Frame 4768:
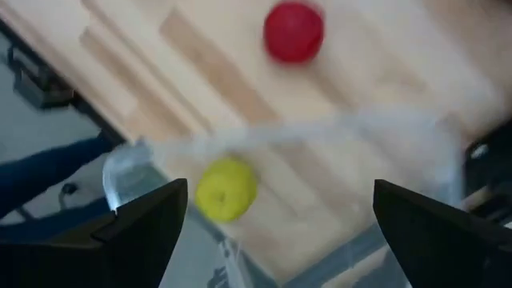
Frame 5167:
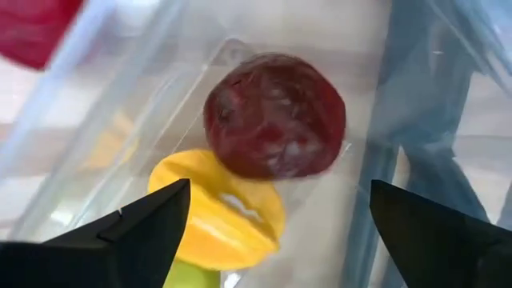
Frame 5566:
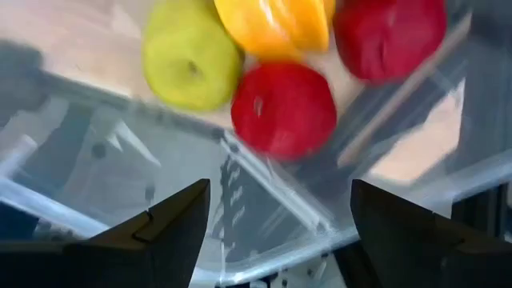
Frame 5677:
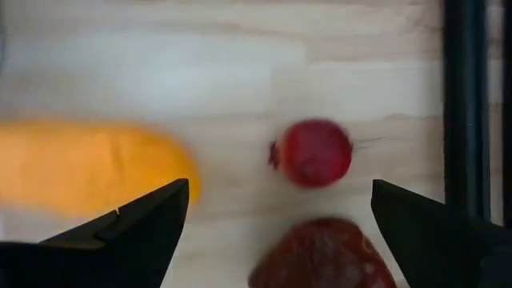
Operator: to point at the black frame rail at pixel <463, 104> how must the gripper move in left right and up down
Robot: 149 mm right and 16 mm up
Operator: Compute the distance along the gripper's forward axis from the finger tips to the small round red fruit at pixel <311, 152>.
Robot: 48 mm
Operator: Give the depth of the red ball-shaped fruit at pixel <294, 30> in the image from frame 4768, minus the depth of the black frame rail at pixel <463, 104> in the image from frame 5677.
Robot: 43 mm
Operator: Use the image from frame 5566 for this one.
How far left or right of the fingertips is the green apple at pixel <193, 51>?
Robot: 47 mm left
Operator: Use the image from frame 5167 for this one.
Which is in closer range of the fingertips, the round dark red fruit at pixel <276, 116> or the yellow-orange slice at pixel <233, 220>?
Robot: the round dark red fruit
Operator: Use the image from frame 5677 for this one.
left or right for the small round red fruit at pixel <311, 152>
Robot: right
